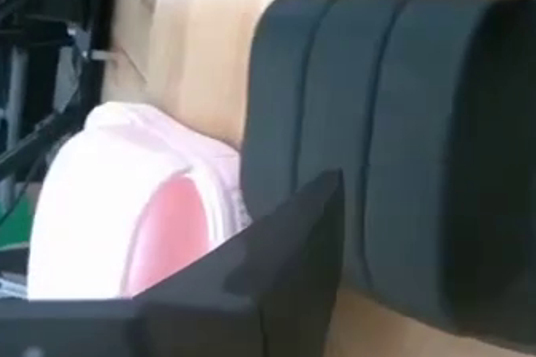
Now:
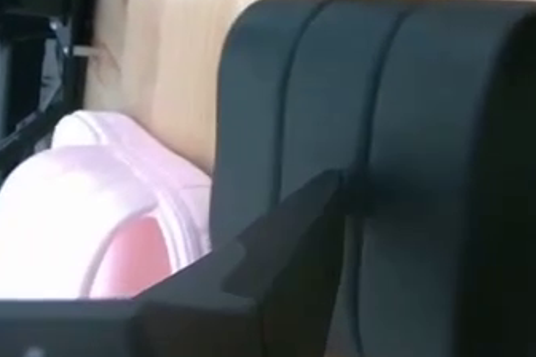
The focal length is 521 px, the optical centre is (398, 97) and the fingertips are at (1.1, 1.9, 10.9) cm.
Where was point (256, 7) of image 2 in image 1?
[279, 0]
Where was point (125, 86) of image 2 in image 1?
[151, 84]
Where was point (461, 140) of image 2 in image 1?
[444, 115]
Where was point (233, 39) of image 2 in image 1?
[261, 28]
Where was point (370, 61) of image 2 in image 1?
[375, 45]
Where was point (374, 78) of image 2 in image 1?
[377, 60]
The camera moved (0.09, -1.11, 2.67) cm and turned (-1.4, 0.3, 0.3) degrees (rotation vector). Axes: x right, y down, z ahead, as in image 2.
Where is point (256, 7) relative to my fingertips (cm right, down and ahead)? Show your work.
Match in image 1: (279, 0)
Lens distortion: small
With the camera's turn undone = (279, 0) rotated by (1.4, -0.3, -0.3) degrees = (275, -13)
Shift in y = -13 - 7 = -20 px
Pixels from centre = -13 - 97 = -110 px
Depth = (focal length * move down - pixels from centre * move ahead) / shift = (521 * (-1.11) - (-110) * 2.67) / (-20) = (-578.31 - (-293.7)) / (-20) = -284.61 / (-20) = 14.2 cm
Right of the camera = (x - centre x) * depth / focal length = (256 - 398) * 14.2 / 521 = -3.9 cm
Down from the camera = (y - centre y) * depth / focal length = (7 - 97) * 14.2 / 521 = -2.5 cm
From the fingertips = (right, down, depth) - fingertips = (-3.9, -2.5, 14.2) - (1.1, 1.9, 10.9) = (-5.0, -4.4, 3.3) cm
Would closing now pinch that exact spot? no
